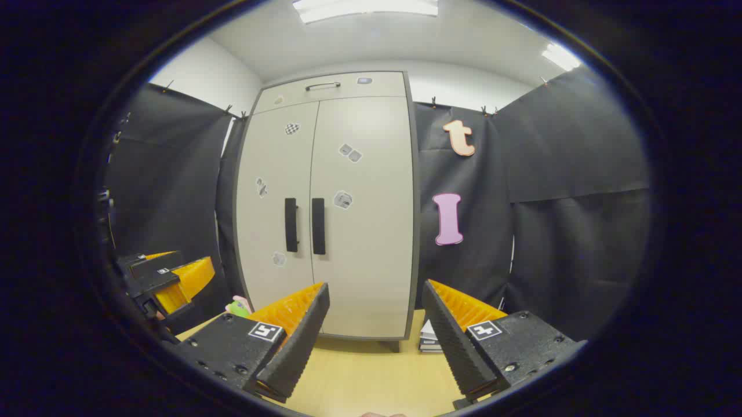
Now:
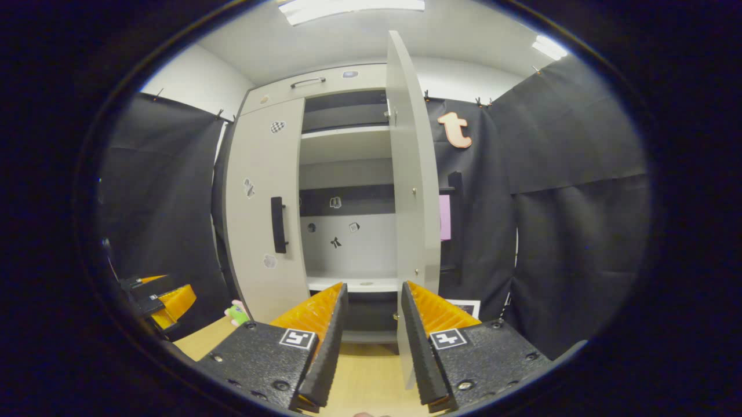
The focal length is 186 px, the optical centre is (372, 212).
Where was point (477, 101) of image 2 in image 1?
[483, 109]
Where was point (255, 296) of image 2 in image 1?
[260, 292]
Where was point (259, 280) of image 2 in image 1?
[267, 277]
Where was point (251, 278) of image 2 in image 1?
[258, 274]
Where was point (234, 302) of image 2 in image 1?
[235, 298]
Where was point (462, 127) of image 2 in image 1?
[467, 135]
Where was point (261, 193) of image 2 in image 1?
[272, 193]
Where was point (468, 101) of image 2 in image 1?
[473, 109]
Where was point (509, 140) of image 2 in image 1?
[511, 150]
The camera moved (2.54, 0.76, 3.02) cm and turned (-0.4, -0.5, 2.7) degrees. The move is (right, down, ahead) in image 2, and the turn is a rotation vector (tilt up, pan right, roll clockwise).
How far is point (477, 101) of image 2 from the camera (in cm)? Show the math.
Match in image 1: (483, 109)
Lens distortion: too large to triangulate
Estimated depth ~ 88.5 cm
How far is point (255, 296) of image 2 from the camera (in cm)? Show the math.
Match in image 1: (260, 292)
Lens distortion: too large to triangulate
Estimated depth ~ 42.9 cm
